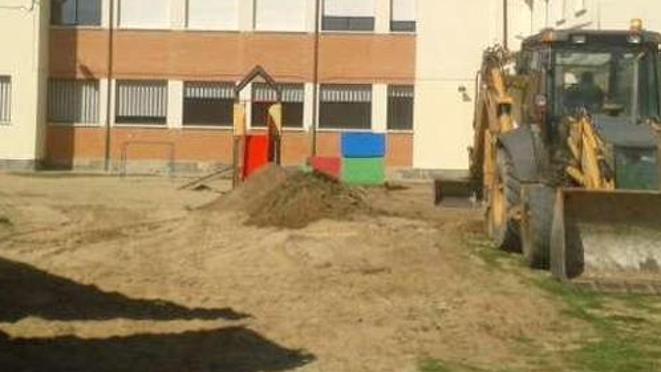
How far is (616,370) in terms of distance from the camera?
333 inches

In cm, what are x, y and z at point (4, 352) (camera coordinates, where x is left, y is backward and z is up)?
(234, -816, -120)

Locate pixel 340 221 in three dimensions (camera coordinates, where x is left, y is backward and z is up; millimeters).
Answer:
(-156, -18294, -560)

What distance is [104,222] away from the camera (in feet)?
61.3

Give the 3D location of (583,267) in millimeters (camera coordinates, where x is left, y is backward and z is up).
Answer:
(-2730, -12543, -879)

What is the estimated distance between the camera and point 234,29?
37637 mm

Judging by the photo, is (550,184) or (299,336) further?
(550,184)

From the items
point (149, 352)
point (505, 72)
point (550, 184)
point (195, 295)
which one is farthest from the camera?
point (505, 72)

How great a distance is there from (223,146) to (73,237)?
2189cm

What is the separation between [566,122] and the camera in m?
14.2

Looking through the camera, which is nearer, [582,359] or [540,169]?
[582,359]

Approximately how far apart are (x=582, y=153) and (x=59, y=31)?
1085 inches

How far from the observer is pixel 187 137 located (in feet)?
124

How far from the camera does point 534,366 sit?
28.2ft

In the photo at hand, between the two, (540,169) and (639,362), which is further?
(540,169)

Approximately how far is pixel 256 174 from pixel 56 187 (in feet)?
28.5

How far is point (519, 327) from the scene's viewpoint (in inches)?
396

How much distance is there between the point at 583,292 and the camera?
1192cm

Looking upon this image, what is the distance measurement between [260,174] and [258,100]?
16.5 m

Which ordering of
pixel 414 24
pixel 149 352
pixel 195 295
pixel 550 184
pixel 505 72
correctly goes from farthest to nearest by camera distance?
pixel 414 24, pixel 505 72, pixel 550 184, pixel 195 295, pixel 149 352

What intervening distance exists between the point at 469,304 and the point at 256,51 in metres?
27.5

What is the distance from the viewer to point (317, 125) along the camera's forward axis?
3794 cm

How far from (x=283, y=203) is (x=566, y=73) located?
626 centimetres
